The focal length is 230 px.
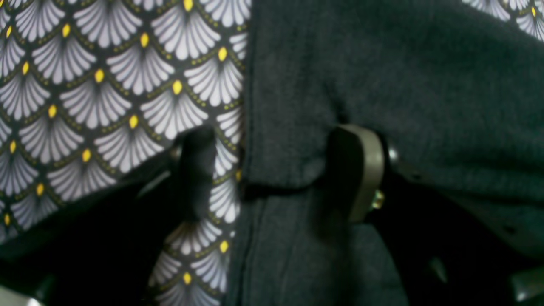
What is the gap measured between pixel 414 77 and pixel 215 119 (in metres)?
0.098

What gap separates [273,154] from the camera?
100 mm

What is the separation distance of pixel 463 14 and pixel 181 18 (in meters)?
0.138

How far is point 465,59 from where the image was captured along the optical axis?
0.109m

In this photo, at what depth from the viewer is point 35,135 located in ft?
0.349

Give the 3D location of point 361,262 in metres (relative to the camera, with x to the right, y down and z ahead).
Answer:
(0.039, 0.049, 0.106)

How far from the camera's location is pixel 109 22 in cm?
10.5

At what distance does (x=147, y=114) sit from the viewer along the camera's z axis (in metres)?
0.109

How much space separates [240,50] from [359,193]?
8.5 centimetres

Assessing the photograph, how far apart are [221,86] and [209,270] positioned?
0.303 ft

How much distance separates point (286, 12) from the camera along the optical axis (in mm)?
110

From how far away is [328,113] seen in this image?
10.5 centimetres

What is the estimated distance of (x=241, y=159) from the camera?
0.358 ft

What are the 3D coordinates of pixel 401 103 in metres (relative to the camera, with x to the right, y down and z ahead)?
(0.059, -0.024, 0.109)

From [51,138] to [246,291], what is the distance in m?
0.116

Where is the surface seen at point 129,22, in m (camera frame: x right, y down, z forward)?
(-0.068, -0.062, 0.106)

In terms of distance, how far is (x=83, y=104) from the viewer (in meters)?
0.107

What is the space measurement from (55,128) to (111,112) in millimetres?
27
